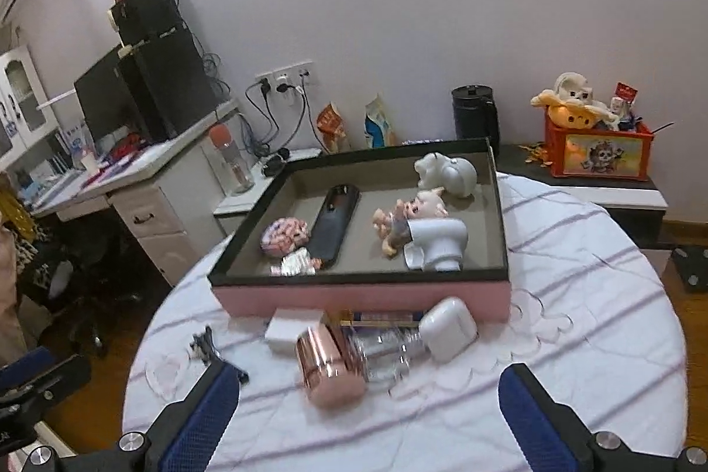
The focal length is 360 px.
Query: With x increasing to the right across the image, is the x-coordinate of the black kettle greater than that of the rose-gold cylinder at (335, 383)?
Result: yes
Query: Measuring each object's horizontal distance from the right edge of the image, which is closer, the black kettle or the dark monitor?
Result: the black kettle
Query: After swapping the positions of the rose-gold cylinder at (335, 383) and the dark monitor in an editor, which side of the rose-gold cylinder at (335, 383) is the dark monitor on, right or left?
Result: right
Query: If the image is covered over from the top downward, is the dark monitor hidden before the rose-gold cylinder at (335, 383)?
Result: yes
